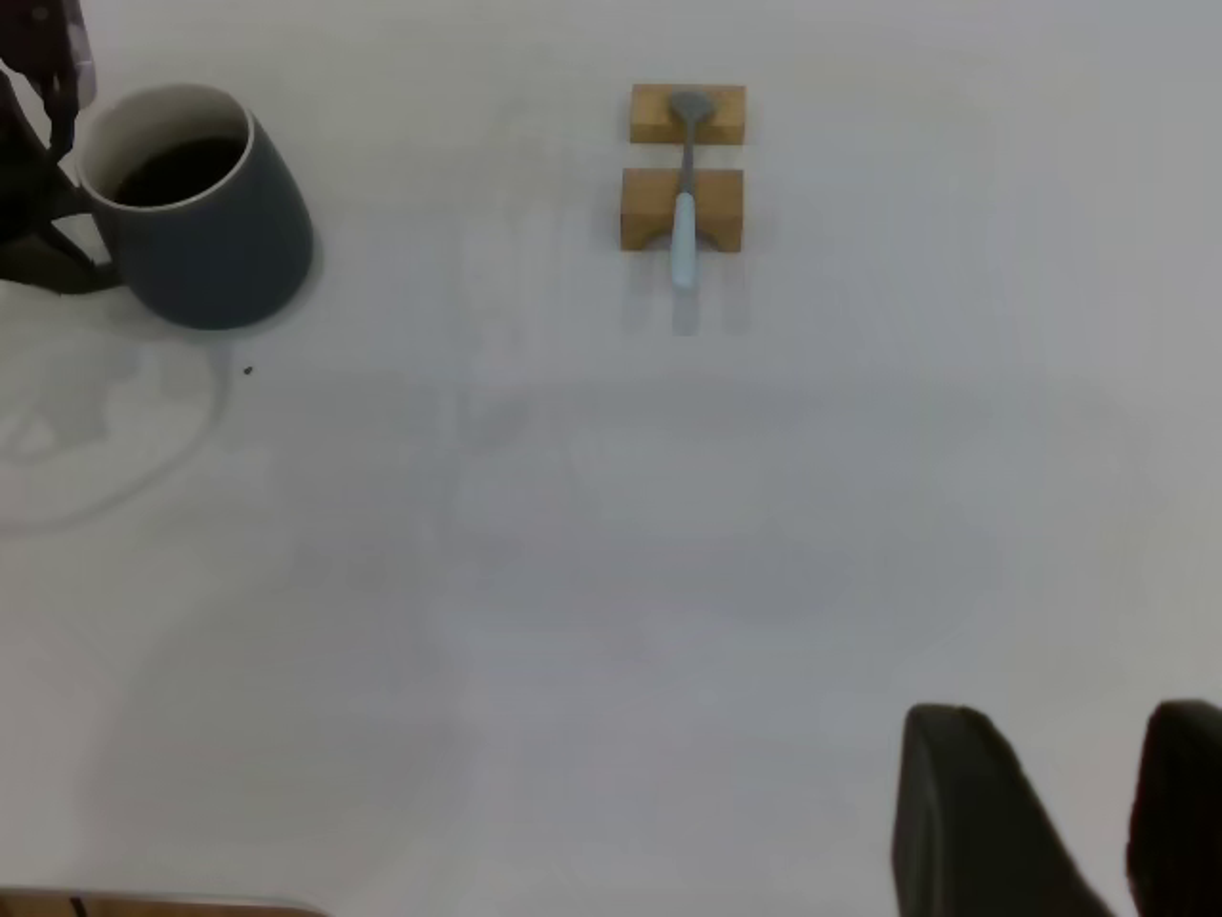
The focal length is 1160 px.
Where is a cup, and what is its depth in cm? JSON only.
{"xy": [201, 214], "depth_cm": 50.3}
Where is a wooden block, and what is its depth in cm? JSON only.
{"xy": [655, 125], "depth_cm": 61.5}
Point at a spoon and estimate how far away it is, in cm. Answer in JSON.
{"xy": [694, 106], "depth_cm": 61.3}
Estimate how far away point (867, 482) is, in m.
0.534
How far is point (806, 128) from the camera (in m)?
0.630
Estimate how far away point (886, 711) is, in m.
0.486
